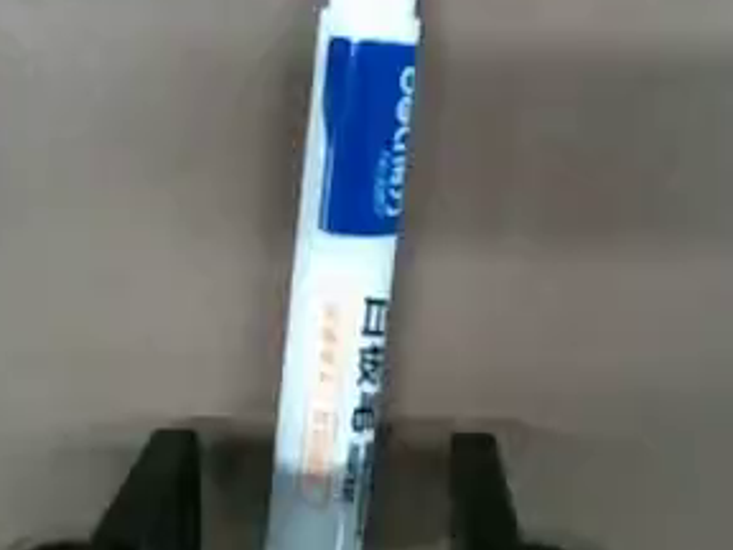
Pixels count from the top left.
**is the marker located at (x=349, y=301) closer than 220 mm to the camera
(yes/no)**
Yes

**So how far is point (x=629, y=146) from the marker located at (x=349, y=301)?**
That's roughly 51 mm.

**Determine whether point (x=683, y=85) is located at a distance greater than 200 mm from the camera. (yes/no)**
No

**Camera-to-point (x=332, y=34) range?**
Roughly 138 mm.

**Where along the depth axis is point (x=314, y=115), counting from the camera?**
Maybe 142 mm.

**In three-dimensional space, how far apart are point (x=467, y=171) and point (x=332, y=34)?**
roughly 32 mm

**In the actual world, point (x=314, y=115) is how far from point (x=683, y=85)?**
Close to 59 mm.

